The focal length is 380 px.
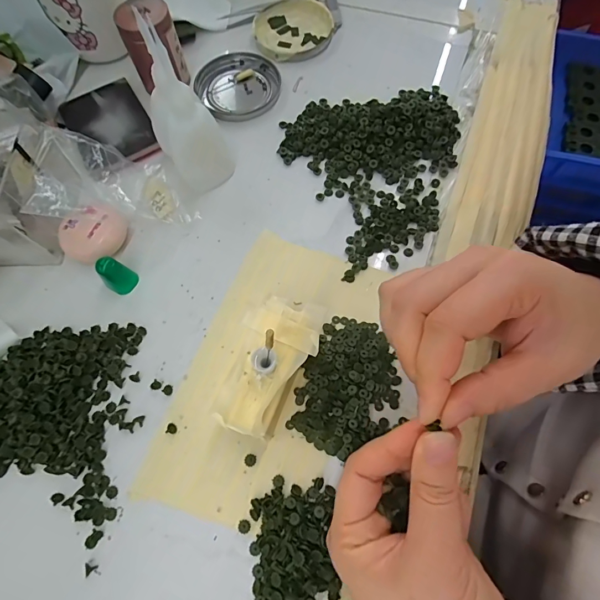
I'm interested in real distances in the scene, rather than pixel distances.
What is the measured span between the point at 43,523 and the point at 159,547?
0.07 metres

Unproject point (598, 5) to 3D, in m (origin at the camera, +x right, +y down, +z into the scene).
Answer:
(0.690, -0.681, 0.886)

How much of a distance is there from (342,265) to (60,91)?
29.1 centimetres

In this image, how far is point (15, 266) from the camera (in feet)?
0.98

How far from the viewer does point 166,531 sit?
0.754 feet

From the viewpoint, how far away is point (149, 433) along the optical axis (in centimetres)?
25.0

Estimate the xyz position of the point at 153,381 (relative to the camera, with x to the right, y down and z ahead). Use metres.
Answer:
(-0.100, 0.056, 0.261)

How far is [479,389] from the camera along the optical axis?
6.61 inches

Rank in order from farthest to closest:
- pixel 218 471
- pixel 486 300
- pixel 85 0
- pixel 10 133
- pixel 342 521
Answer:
pixel 85 0 → pixel 10 133 → pixel 218 471 → pixel 342 521 → pixel 486 300

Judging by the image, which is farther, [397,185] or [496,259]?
[397,185]

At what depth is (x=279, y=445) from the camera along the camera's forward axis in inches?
9.67

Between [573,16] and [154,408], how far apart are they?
4.087 feet

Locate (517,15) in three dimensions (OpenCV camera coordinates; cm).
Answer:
(22.1, -28.9, 38.9)

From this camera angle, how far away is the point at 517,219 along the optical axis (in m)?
0.29

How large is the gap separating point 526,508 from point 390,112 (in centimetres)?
32.6

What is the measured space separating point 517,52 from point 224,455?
0.43m

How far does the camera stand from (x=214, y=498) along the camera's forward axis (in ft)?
0.77

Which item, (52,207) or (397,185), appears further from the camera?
(397,185)

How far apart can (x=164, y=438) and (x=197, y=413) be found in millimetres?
25

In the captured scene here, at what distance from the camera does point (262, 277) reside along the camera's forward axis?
0.29 metres

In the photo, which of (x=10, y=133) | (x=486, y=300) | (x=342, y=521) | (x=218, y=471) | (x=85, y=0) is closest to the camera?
(x=486, y=300)

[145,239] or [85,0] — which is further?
[85,0]

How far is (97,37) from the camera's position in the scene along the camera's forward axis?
35.4 cm
